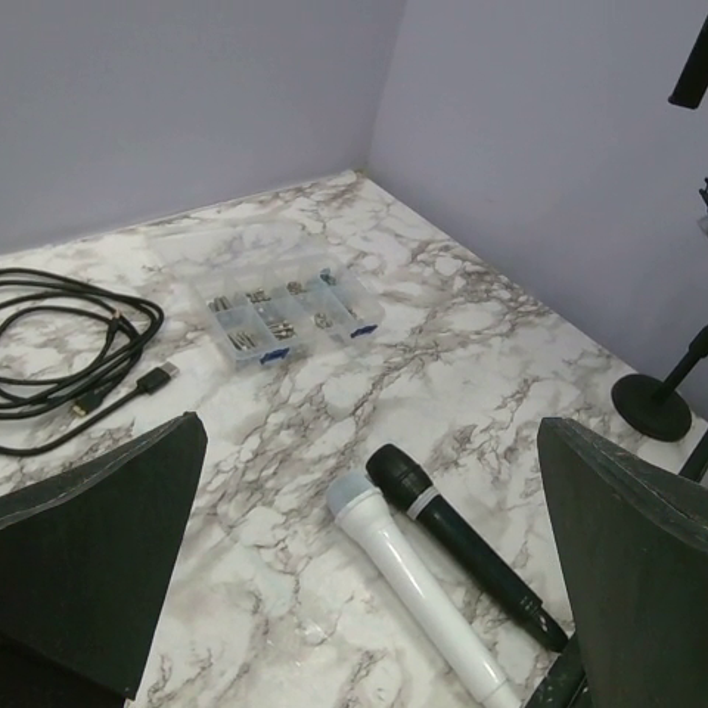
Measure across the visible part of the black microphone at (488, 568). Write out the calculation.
Physical size ≈ 23.3 cm
Opposite edges: (374, 454), (565, 645)
Apparent size = √((565 - 374)² + (645 - 454)²) = 270 px
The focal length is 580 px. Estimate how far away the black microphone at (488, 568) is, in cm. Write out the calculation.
Distance from the camera = focal length · physical size / apparent size = 580 · 23.3 / 270 = 50.1 cm
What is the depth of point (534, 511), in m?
0.603
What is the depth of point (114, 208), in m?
0.735
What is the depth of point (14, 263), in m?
0.656
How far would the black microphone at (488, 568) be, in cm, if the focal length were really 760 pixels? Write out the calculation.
Distance from the camera = focal length · physical size / apparent size = 760 · 23.3 / 270 = 65.6 cm
